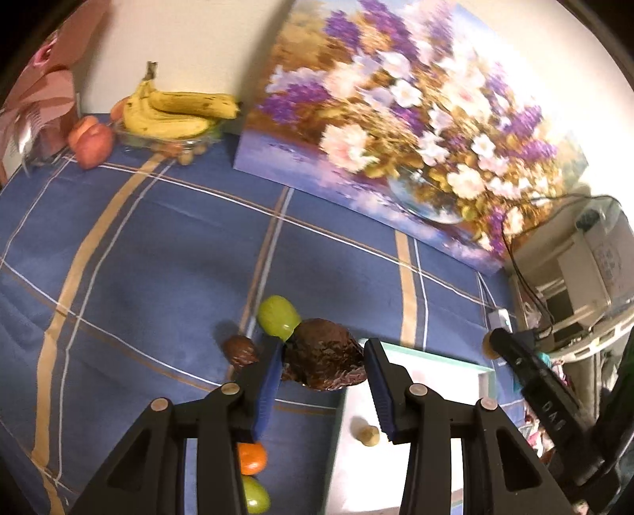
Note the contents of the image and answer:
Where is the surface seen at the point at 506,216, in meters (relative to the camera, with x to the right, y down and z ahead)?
(0.351, -0.117, 0.350)

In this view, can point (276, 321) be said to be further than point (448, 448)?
Yes

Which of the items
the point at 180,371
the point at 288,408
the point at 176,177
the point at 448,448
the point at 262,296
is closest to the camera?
the point at 448,448

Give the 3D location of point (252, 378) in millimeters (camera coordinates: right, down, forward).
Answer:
(-24, 35, 78)

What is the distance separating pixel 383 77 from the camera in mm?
220

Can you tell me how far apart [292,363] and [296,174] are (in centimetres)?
29.8

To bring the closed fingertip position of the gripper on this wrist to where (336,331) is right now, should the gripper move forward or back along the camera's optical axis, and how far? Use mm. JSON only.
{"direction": "back", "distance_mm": 21}

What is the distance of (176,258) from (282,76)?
25.9 cm

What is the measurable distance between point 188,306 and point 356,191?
0.283m

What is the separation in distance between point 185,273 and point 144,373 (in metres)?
0.116

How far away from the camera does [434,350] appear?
1.036 ft

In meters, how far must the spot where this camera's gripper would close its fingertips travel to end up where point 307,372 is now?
0.027

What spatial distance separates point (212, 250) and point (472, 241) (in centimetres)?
44.6

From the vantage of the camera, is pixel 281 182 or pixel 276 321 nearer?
pixel 276 321

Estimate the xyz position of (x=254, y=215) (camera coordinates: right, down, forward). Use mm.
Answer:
(-86, -82, 302)

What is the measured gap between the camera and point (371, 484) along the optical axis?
202mm

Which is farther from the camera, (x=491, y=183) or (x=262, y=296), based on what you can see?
(x=491, y=183)

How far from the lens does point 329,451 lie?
0.211 metres

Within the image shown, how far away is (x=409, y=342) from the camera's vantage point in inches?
12.03

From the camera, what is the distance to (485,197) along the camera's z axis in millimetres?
331

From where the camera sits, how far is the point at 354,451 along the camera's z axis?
217 mm

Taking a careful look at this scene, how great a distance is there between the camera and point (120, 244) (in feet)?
0.697

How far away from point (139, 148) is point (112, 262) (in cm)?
21.0

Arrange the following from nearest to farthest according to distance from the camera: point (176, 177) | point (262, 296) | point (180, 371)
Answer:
point (180, 371)
point (262, 296)
point (176, 177)

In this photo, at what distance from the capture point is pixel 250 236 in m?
0.286

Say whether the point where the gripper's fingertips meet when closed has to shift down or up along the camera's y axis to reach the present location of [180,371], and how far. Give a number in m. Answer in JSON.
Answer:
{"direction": "down", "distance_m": 0.056}

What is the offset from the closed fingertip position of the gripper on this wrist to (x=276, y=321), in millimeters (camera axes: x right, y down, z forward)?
(-41, 7, 96)
